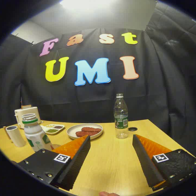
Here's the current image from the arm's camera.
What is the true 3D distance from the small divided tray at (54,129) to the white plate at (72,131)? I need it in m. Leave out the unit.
0.125

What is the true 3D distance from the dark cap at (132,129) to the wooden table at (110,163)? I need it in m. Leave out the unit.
0.280

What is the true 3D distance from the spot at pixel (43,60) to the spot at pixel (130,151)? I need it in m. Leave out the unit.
1.358

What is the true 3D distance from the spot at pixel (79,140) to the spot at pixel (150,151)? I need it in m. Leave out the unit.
0.103

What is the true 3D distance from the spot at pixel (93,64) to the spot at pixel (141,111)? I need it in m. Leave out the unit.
0.685

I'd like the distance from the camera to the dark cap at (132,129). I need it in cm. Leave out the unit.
42.4

